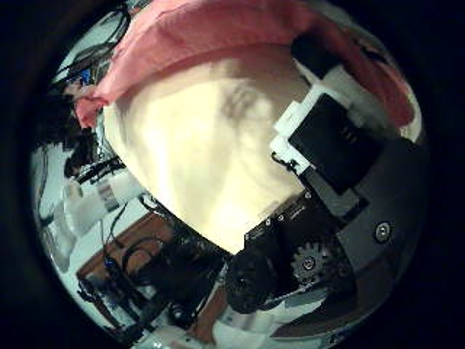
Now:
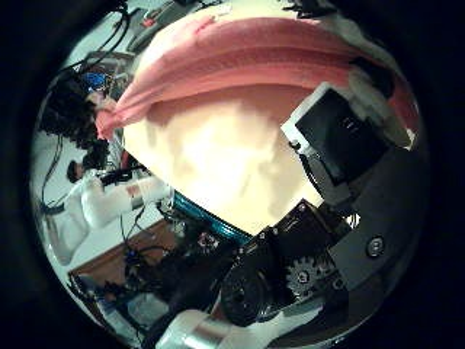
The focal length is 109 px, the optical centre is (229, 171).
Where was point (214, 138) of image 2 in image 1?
[166, 116]
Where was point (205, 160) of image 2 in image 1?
[162, 153]
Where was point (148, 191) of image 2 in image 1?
[120, 190]
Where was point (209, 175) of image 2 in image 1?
[171, 175]
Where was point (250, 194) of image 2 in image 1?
[230, 212]
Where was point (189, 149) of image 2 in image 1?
[145, 136]
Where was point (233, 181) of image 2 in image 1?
[201, 189]
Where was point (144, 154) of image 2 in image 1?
[117, 145]
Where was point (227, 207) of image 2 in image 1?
[201, 221]
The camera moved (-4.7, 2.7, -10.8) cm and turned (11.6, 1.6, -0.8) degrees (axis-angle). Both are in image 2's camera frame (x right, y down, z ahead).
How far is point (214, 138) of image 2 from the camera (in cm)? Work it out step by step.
Match in image 1: (166, 116)
Lens distortion: too large to triangulate
Estimated depth ~ 23.2 cm
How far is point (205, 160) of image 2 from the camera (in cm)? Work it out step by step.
Match in image 1: (162, 153)
Lens distortion: too large to triangulate
Estimated depth ~ 25.3 cm
